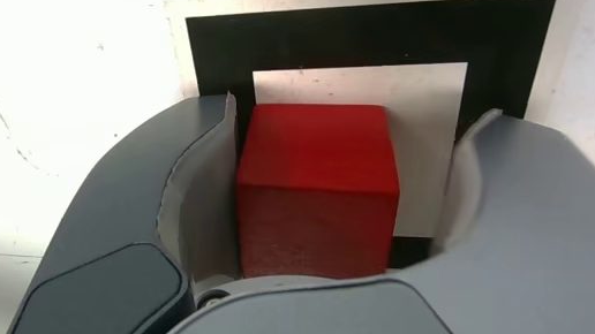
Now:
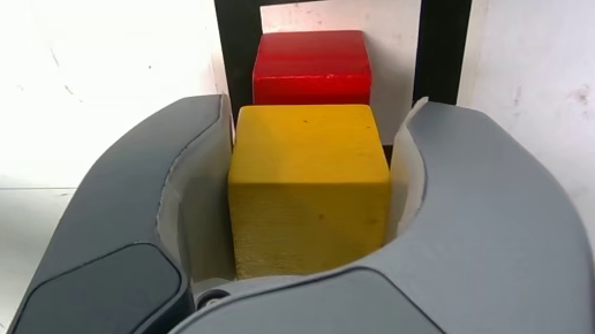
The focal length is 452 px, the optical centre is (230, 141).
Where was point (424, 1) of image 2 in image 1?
[470, 75]
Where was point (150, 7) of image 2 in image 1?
[114, 67]
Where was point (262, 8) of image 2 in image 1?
[256, 74]
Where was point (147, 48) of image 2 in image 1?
[112, 114]
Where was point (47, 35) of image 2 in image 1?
out of view
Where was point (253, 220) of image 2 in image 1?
moved
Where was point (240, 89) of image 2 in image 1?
hidden
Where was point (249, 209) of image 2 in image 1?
moved
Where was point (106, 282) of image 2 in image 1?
on the gripper
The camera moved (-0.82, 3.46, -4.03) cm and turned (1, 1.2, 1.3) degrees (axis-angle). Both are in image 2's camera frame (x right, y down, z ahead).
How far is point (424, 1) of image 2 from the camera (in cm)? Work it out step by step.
In image 1: (470, 75)
Lens distortion: small
With the camera's turn undone = (470, 75) rotated by (-1, -1.2, -1.3) degrees = (456, 78)
Disparity in y = 78 − 1 = 77 px
Pixels from centre = 78 − 141 = -63 px
Depth = (focal length × move down − pixels from centre × move ahead) ÷ disparity = (452 × 3.46 − (-63) × (-4.03)) ÷ 77 = (1563.92 − 253.89) ÷ 77 = 1310.03 ÷ 77 = 17.0 cm
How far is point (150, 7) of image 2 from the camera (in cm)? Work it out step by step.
In image 1: (114, 67)
Lens distortion: small
With the camera's turn undone = (114, 67) rotated by (-1, -1.2, -1.3) degrees = (103, 77)
Disparity in y = 77 − 7 = 70 px
Pixels from centre = 77 − 141 = -64 px
Depth = (focal length × move down − pixels from centre × move ahead) ÷ disparity = (452 × 3.46 − (-64) × (-4.03)) ÷ 70 = (1563.92 − 257.92) ÷ 70 = 1306 ÷ 70 = 18.7 cm
